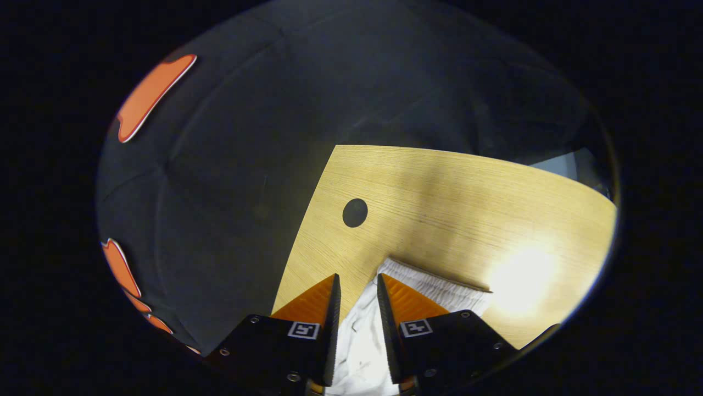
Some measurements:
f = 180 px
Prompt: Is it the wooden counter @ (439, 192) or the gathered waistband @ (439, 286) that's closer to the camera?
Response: The gathered waistband.

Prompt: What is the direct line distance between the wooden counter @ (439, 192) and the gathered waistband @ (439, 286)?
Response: 14.3 cm.

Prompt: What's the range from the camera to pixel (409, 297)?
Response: 9.9 cm.

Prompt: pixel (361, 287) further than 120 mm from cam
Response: Yes.

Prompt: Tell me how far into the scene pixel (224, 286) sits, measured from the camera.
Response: 24.9 cm.

